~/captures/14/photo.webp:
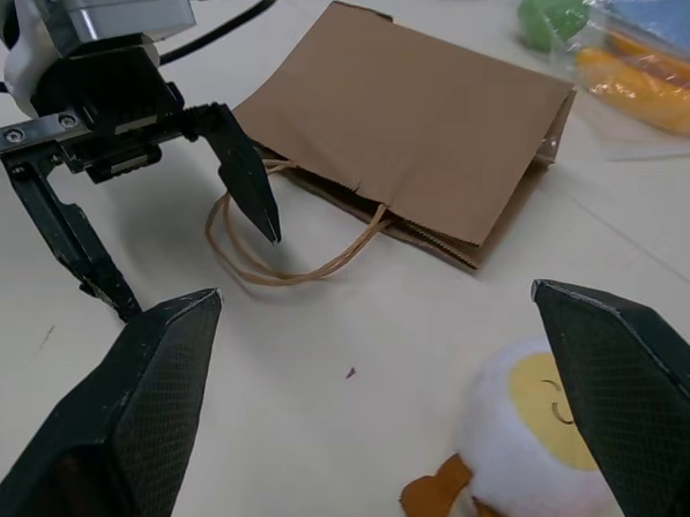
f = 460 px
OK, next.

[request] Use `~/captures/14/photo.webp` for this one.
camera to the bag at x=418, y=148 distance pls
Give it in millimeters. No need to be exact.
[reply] 299 millimetres.
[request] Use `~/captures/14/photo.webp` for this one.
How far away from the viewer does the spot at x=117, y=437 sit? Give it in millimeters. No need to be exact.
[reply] 57 millimetres.
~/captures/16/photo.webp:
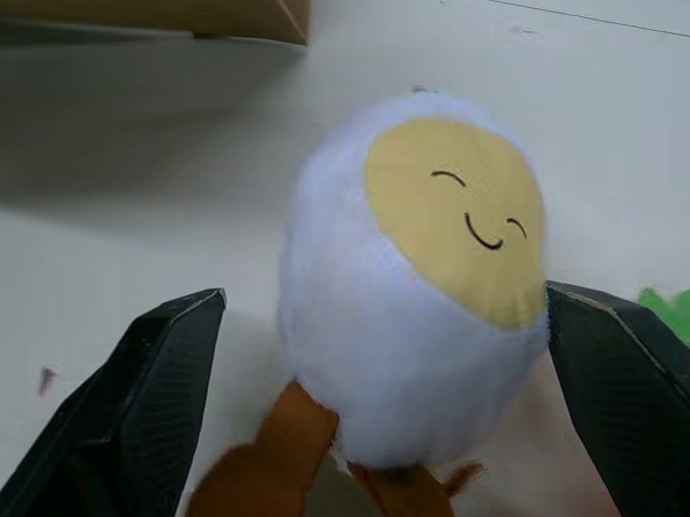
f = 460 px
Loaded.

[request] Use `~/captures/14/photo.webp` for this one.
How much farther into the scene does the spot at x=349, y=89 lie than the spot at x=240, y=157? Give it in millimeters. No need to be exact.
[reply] 110 millimetres.
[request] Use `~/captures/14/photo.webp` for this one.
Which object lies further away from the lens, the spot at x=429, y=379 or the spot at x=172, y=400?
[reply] The spot at x=429, y=379.
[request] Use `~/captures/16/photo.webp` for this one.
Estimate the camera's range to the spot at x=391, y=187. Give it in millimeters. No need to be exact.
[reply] 92 millimetres.
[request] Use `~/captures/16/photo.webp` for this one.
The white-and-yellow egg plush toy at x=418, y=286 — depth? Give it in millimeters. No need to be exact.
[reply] 76 millimetres.
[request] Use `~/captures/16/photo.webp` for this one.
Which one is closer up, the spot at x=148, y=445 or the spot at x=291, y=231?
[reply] The spot at x=148, y=445.
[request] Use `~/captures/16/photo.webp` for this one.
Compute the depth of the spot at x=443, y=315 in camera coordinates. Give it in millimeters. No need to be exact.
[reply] 77 millimetres.
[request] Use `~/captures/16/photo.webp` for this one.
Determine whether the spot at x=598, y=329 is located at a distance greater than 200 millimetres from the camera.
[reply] No.
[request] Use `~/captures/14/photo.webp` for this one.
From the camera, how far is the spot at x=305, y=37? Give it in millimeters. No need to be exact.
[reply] 352 millimetres.
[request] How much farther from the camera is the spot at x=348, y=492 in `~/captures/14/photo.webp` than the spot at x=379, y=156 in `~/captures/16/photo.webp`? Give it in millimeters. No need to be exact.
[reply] 94 millimetres.
